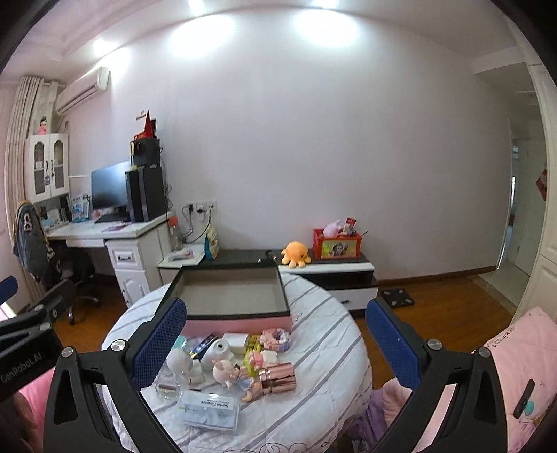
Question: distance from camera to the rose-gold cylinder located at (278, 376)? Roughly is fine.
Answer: approx. 27 centimeters

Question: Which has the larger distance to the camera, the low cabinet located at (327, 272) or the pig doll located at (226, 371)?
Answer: the low cabinet

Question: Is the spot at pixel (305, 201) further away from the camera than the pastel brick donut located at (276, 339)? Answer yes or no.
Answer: yes

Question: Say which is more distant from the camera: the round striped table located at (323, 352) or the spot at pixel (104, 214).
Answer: the spot at pixel (104, 214)

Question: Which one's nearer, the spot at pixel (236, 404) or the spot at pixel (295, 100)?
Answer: the spot at pixel (236, 404)

